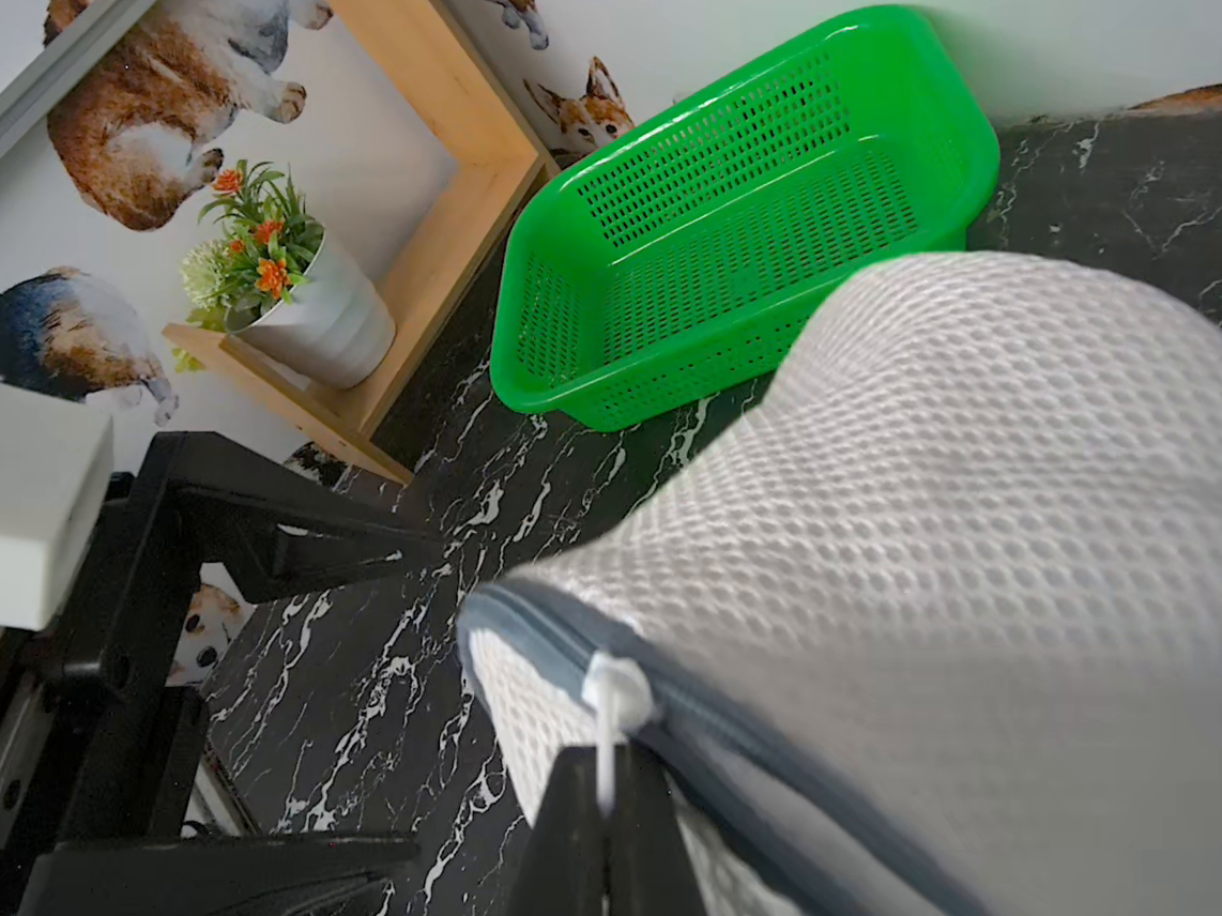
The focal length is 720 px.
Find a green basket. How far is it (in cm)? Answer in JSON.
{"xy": [825, 163], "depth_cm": 63.9}
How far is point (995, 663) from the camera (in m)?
0.108
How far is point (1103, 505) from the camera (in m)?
0.119
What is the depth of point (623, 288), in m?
0.700
